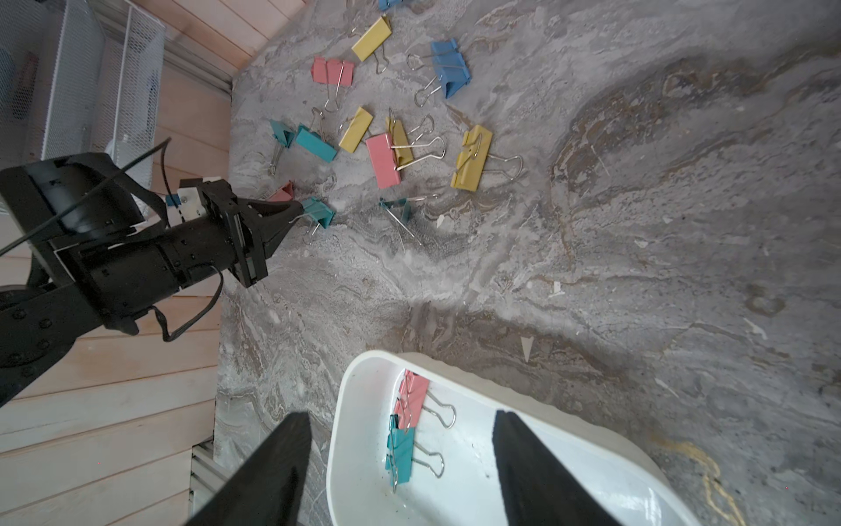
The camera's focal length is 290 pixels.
**Tell me the name of whichever is closer to the gripper's fingertips, the pink clip seen at (381,152) or the yellow binder clip seen at (351,137). Answer in JSON.**
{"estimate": "pink clip"}

**What horizontal direction in the frame should the teal clip seen at (316,209) be shifted so that it lines up with the gripper? Answer in JSON.**
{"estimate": "right"}

